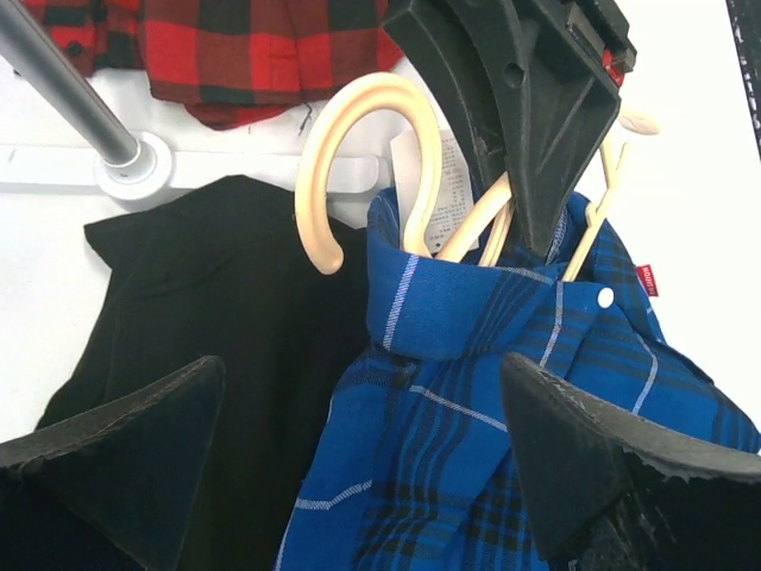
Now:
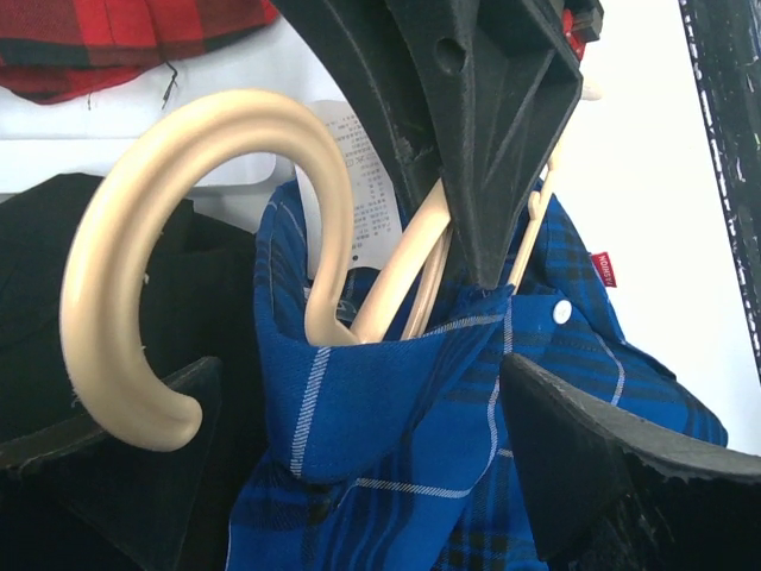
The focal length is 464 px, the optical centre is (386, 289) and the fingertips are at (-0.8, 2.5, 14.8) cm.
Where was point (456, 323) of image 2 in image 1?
[510, 269]
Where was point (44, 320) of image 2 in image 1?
[210, 270]
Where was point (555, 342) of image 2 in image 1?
[598, 329]
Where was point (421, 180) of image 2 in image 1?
[492, 169]
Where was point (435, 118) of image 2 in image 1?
[503, 120]
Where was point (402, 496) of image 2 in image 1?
[461, 415]
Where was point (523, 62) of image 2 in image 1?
[572, 86]
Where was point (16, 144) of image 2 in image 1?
[200, 155]
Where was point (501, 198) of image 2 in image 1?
[552, 184]
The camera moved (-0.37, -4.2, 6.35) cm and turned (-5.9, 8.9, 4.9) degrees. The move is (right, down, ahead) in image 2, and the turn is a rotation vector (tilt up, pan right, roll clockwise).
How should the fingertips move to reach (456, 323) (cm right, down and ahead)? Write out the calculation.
Same point in image 1: (510, 269)
Lens distortion: small
With the camera's turn undone = (510, 269) rotated by (5.9, -8.9, -4.9) degrees = (432, 215)
Disparity in y = 215 - 323 = -108 px
Pixels from centre = 215 - 289 = -74 px
Depth = (focal length * move down - pixels from centre * move ahead) / disparity = (464 * (-4.2) - (-74) * 6.35) / (-108) = (-1948.8 - (-469.9)) / (-108) = -1478.9 / (-108) = 13.7 cm
Right of the camera = (x - centre x) * depth / focal length = (456 - 386) * 13.7 / 464 = 2.1 cm
Down from the camera = (y - centre y) * depth / focal length = (323 - 289) * 13.7 / 464 = 1.0 cm
Offset = (right, down, depth) - fingertips = (2.1, 1.0, 13.7) - (-0.8, 2.5, 14.8) = (2.9, -1.5, -1.1) cm
Would closing now pinch that exact spot? no
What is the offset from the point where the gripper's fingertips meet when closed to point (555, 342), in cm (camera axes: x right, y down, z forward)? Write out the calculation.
Same point in image 1: (598, 329)
Lens distortion: small
With the camera's turn undone = (598, 329) rotated by (5.9, -8.9, -4.9) degrees = (516, 266)
Disparity in y = 266 - 342 = -76 px
Pixels from centre = 266 - 289 = -23 px
Depth = (focal length * move down - pixels from centre * move ahead) / disparity = (464 * (-4.2) - (-23) * 6.35) / (-76) = (-1948.8 - (-146.05)) / (-76) = -1802.75 / (-76) = 23.7 cm
Right of the camera = (x - centre x) * depth / focal length = (555 - 386) * 23.7 / 464 = 8.6 cm
Down from the camera = (y - centre y) * depth / focal length = (342 - 289) * 23.7 / 464 = 2.7 cm
Offset = (right, down, depth) - fingertips = (8.6, 2.7, 23.7) - (-0.8, 2.5, 14.8) = (9.4, 0.2, 8.9) cm
Would closing now pinch that exact spot? no
